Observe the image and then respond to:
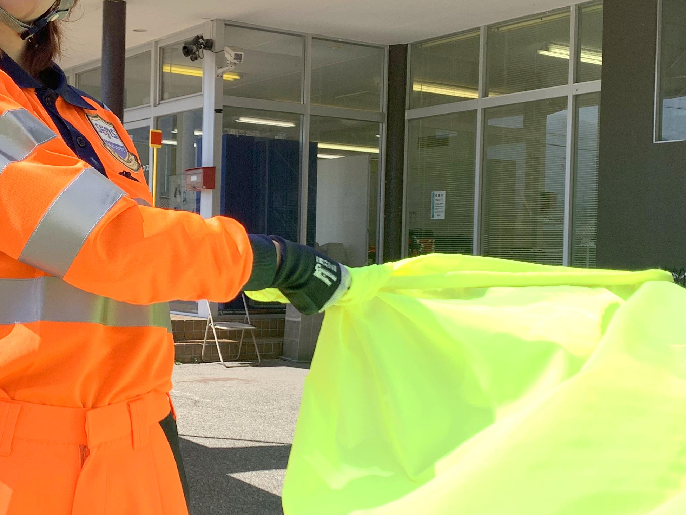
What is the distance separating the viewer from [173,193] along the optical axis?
15178 millimetres

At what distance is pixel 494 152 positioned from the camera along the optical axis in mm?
14246

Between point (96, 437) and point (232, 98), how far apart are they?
13.1 m

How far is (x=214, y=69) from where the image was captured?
14.0 m

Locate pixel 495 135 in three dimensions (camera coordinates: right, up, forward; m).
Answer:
(2.14, 1.72, 14.23)

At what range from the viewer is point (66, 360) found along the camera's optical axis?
58.8 inches

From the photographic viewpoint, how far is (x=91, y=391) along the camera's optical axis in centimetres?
151

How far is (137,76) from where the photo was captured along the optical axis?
16.0 metres

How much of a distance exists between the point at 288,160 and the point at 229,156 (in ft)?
3.27

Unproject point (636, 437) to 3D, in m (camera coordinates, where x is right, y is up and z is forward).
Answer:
(0.56, -0.35, 1.96)

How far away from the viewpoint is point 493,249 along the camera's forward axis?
14.3 m

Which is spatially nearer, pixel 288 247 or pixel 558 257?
pixel 288 247

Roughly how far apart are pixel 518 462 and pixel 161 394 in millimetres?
689

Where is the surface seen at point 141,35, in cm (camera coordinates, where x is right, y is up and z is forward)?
(-318, 349, 1523)

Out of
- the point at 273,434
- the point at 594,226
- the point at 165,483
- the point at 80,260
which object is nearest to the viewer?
the point at 80,260

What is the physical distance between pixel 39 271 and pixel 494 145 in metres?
13.1

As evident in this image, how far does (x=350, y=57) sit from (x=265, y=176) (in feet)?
7.99

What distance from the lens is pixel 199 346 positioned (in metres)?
12.6

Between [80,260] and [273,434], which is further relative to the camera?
[273,434]

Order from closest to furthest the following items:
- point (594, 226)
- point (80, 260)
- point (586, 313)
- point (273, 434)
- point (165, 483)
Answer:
point (80, 260) → point (165, 483) → point (586, 313) → point (273, 434) → point (594, 226)

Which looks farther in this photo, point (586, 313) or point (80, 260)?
point (586, 313)

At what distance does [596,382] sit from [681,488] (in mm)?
246

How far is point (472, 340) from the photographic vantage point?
6.87 ft
